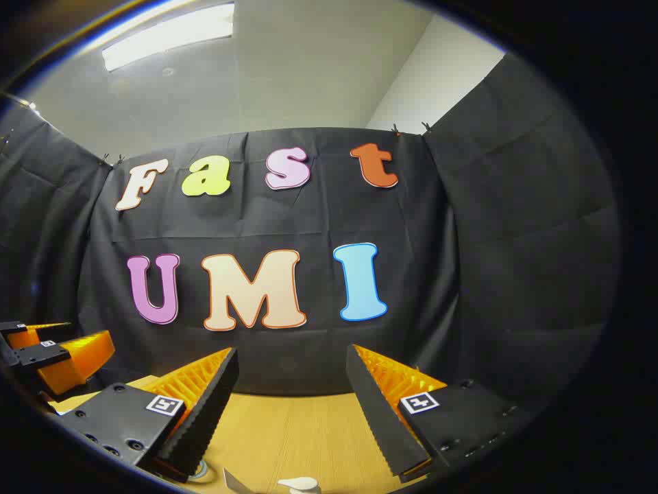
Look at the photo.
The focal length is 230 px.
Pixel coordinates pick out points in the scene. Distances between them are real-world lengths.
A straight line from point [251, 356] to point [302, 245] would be 51 centimeters long.
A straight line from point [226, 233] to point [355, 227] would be 51 centimeters long.
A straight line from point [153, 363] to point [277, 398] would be 54 centimeters long.
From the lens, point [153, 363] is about 56 centimeters away.
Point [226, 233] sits 77 centimeters from the camera.
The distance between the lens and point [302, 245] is 83 centimeters.
